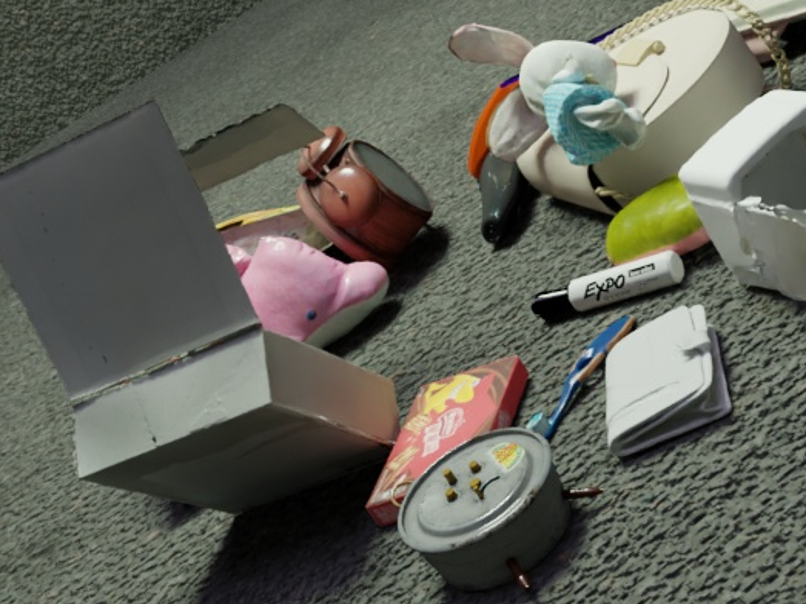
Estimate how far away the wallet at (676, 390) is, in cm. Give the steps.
Opposite edges: (605, 407), (723, 359)
Actual size ≈ 8.2 cm
Size in the image = √((723 − 605)² + (407 − 359)²) = 127 px
Focal length ≈ 1410 px
Distance = focal length × actual size ÷ size in the image = 1410 × 8.2 ÷ 127 = 91.0 cm
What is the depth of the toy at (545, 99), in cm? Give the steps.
Opposite edges: (449, 38), (642, 137)
Actual size ≈ 17.3 cm
Size in the image = √((642 − 449)² + (137 − 38)²) = 217 px
Distance = focal length × actual size ÷ size in the image = 1410 × 17.3 ÷ 217 = 112.4 cm
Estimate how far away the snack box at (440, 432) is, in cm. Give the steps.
Opposite edges: (366, 506), (527, 370)
Actual size ≈ 14.8 cm
Size in the image = √((527 − 366)² + (506 − 370)²) = 211 px
Distance = focal length × actual size ÷ size in the image = 1410 × 14.8 ÷ 211 = 98.9 cm
